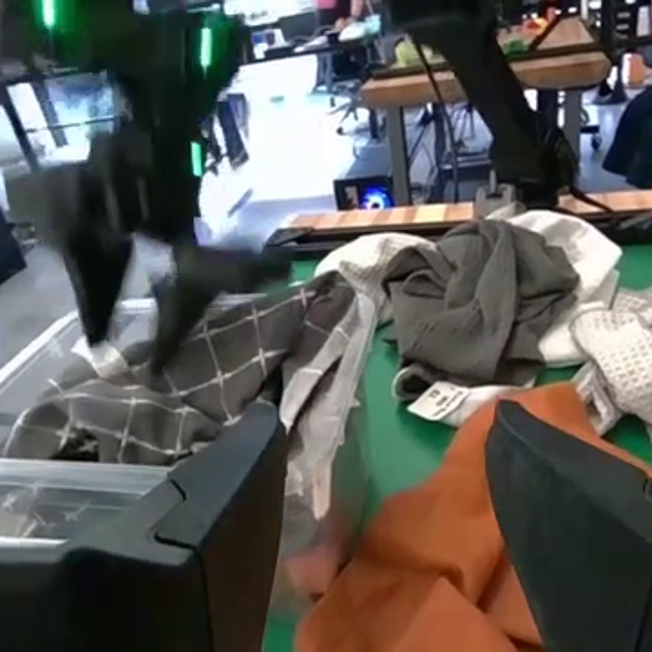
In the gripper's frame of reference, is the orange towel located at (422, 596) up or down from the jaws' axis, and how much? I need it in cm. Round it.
A correction of 21 centimetres down.
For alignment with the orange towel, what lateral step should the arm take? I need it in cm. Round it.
Estimate: 4 centimetres to the right.
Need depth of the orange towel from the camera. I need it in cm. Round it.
Maybe 35 centimetres.
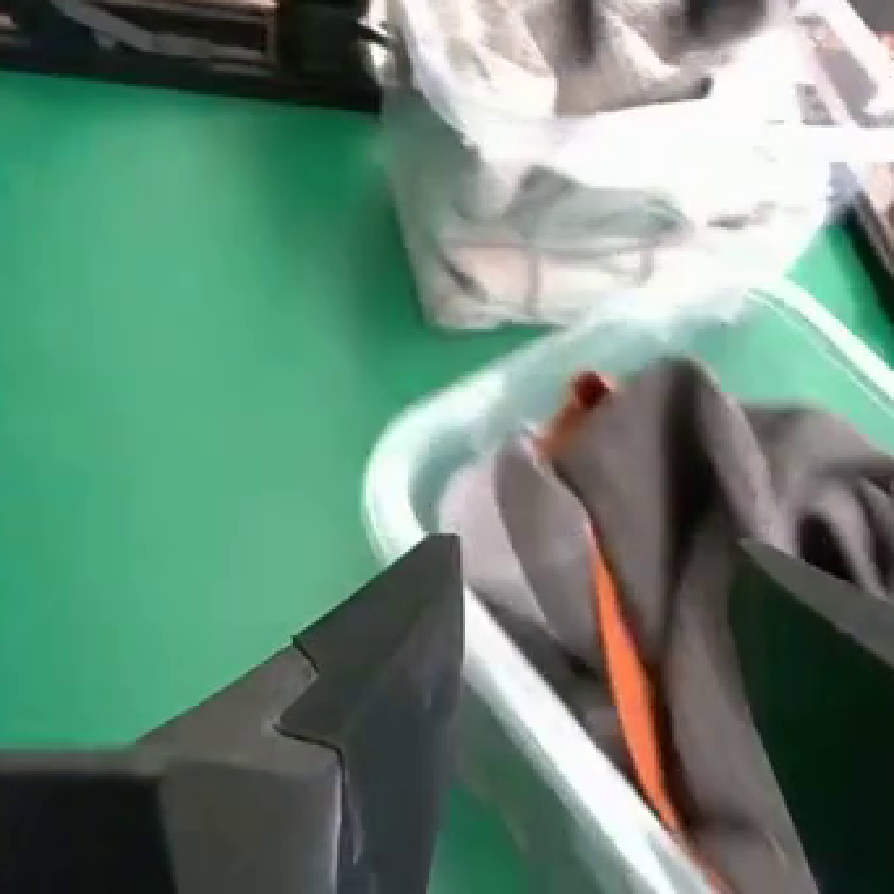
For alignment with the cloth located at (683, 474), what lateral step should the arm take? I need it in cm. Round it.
Estimate: 3 centimetres to the right.
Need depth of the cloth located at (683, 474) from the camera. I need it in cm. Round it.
Maybe 24 centimetres.
